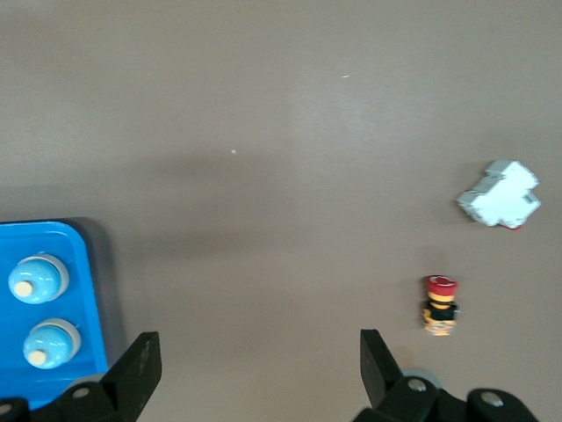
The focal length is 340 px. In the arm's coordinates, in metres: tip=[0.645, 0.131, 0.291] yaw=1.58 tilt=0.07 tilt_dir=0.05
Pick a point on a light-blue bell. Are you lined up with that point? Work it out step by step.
Light-blue bell: pixel (38, 280)
Spot straight below the gripper: (271, 215)
Error right in the picture ≈ -0.292 m
Error up in the picture ≈ -0.069 m
Picture right, in the arm's axes = (cos(yaw), sin(yaw)) = (cos(1.58), sin(1.58)) = (-0.009, 1.000)
Picture up, in the arm's axes = (-sin(yaw), cos(yaw)) = (-1.000, -0.009)
Move = error right × picture right + error up × picture up = -0.292 × (-0.009, 1.000) + (-0.069) × (-1.000, -0.009) = (0.072, -0.291) m
Target = tip + move = (0.645, 0.131) + (0.072, -0.291) = (0.717, -0.160) m
Distance to move = √(0.072² + (-0.291)²) = 0.300 m
Lined up (within 0.02 m)? 0.300 ≥ 0.02, so no
